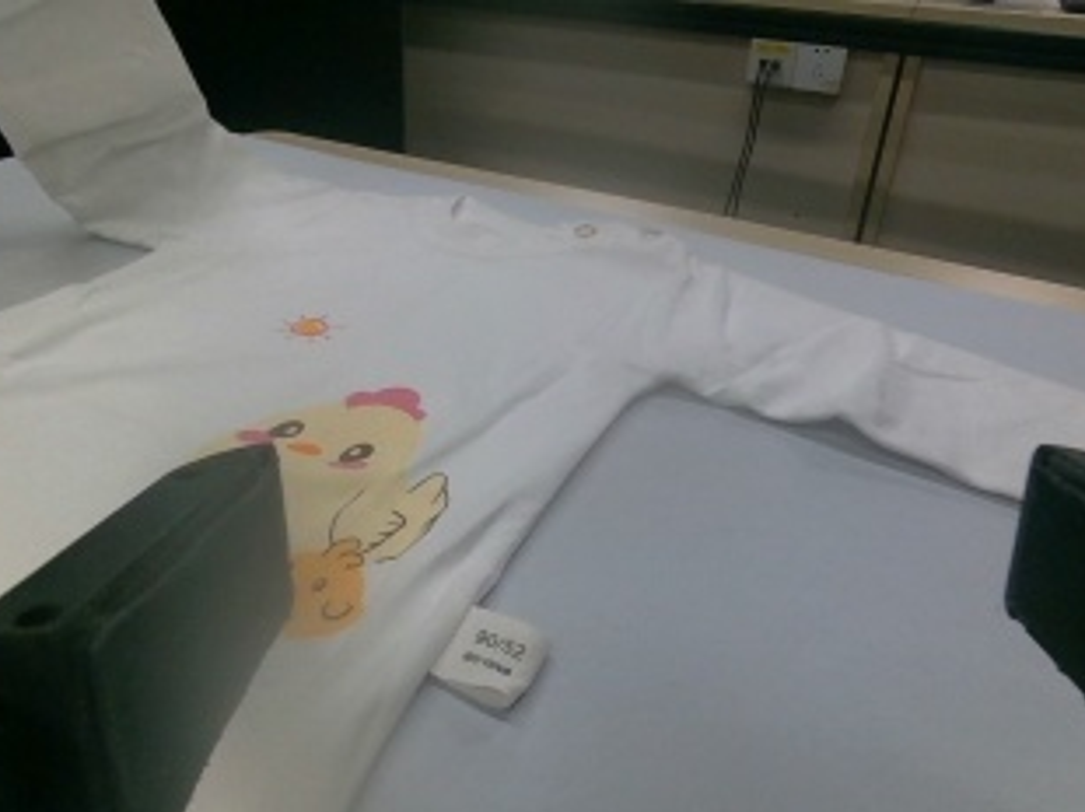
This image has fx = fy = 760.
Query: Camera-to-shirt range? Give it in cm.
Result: approximately 32.8 cm
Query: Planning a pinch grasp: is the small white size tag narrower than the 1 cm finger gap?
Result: nope
